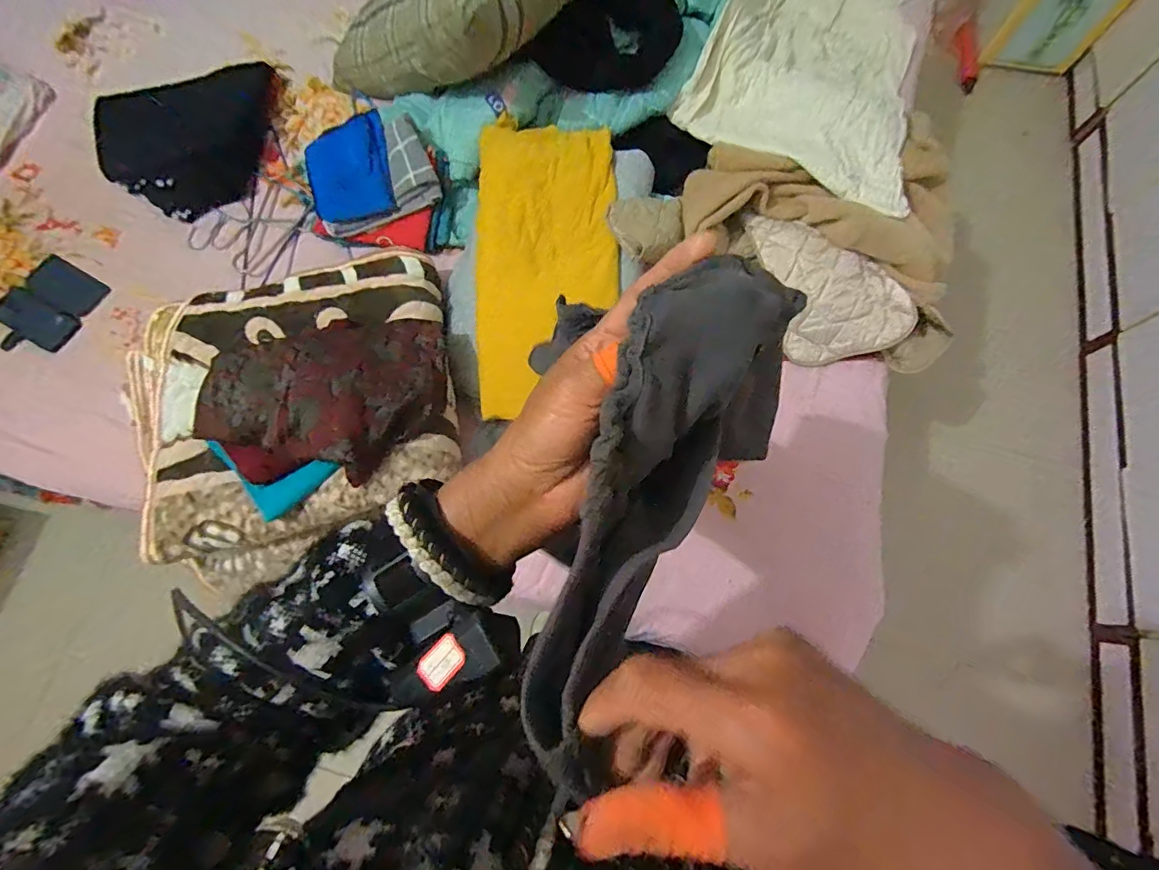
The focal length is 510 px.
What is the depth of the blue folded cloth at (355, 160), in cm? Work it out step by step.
Endpoints: (355, 115), (373, 218)
Actual size: about 21.0 cm
Size in pixels = sqrt((373 - 355)^2 + (218 - 115)^2) = 105 px
Distance = focal length * actual size / size in pixels = 510 * 21.0 / 105 = 102.0 cm
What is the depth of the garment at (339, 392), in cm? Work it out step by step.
Endpoints: (192, 426), (447, 393)
Actual size: about 40.4 cm
Size in pixels = sqrt((447 - 192)^2 + (426 - 393)^2) = 257 px
Distance = focal length * actual size / size in pixels = 510 * 40.4 / 257 = 80.2 cm
